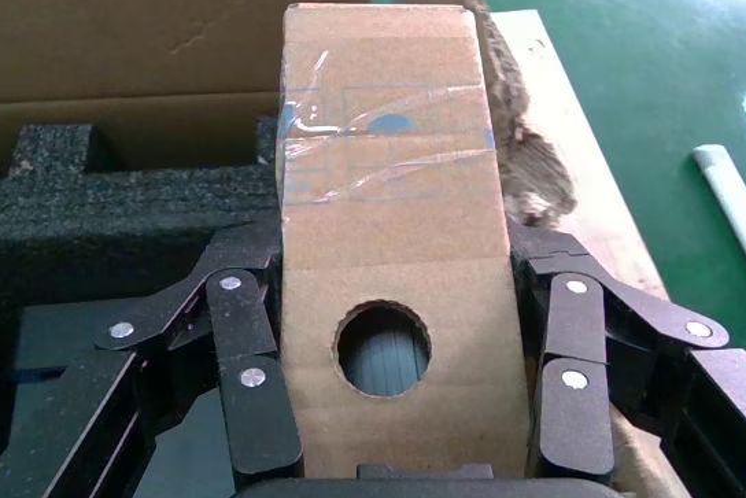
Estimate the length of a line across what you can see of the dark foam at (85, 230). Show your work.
True size ≈ 11.1 cm
Edge pixels: (41, 126), (114, 297)
Apparent size = √((114 - 41)² + (297 - 126)²) = 186 px
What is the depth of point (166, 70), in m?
0.335
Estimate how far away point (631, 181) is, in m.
1.323
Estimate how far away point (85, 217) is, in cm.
32.0
